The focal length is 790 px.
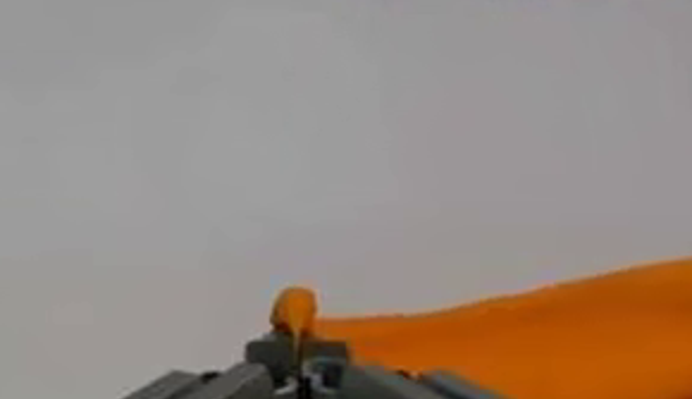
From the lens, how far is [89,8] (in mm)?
446

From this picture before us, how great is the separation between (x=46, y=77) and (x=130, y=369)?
18.3 cm

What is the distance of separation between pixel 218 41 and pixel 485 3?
205 millimetres

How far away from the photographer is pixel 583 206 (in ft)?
1.337

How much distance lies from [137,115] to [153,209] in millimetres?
66

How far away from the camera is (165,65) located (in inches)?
16.51

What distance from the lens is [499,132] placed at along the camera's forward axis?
441mm

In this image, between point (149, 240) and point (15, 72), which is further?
point (15, 72)

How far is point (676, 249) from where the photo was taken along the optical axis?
0.399 m

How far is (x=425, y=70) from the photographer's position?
0.475 metres

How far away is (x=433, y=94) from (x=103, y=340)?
24.7 cm

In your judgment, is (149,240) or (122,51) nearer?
(149,240)

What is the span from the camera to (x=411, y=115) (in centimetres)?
43.5

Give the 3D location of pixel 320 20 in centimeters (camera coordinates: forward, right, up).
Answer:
(49.2, -1.7, 11.3)

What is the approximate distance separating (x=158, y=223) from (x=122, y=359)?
71 millimetres

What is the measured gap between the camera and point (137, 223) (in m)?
0.331

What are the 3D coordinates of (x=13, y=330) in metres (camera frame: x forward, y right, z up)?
(0.278, -0.123, -0.048)

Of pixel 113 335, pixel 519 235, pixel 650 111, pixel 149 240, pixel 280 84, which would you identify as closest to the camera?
pixel 113 335

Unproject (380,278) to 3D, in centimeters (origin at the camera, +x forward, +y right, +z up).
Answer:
(34.1, 1.4, -3.3)

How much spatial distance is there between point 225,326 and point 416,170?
0.463 ft

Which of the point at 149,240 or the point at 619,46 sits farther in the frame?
the point at 619,46

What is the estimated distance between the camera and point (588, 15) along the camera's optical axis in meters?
0.574

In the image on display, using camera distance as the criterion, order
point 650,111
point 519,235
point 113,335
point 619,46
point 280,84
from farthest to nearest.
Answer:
point 619,46, point 650,111, point 280,84, point 519,235, point 113,335
